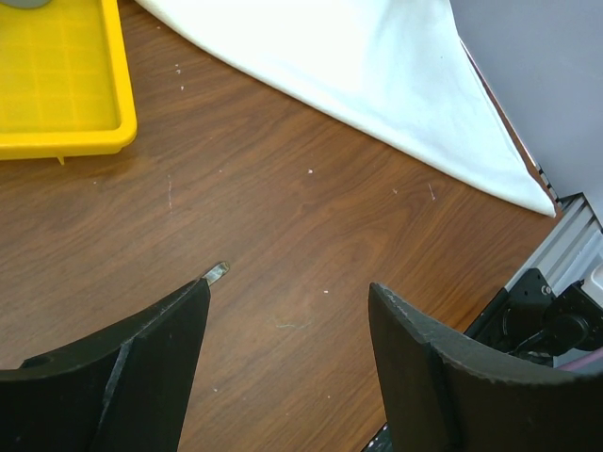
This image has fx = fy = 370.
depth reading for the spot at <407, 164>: 49.5 centimeters
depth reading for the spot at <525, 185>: 57.7 centimeters
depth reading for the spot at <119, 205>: 34.4 centimeters
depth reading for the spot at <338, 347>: 40.7 centimeters
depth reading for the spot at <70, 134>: 28.1 centimeters
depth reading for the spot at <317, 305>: 40.6 centimeters
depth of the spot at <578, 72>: 54.0 centimeters
